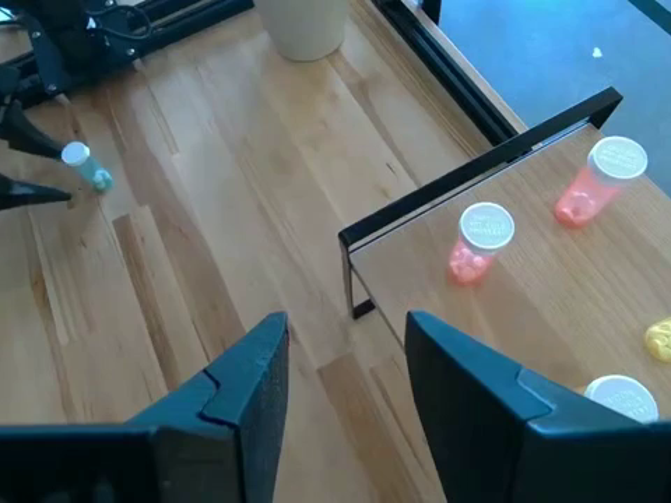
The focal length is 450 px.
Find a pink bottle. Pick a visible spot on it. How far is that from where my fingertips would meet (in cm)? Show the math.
Where the fingertips would meet: pixel (354, 329), depth ≈ 10.9 cm
Pink bottle: pixel (617, 158), depth ≈ 23.6 cm
Forward = object depth - fingertip depth = 23.6 - 10.9 = 12.7 cm
Right of the fingertips ≈ 15.0 cm
Down from the fingertips ≈ -6.8 cm
Distance = sqrt(forward^2 + right^2 + down^2) = sqrt(12.7^2 + 15.0^2 + (-6.8)^2) = 20.8 cm
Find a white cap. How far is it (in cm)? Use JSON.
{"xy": [617, 391], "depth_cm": 19.2}
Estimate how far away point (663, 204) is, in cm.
28.8
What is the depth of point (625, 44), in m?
1.519
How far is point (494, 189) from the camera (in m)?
0.304
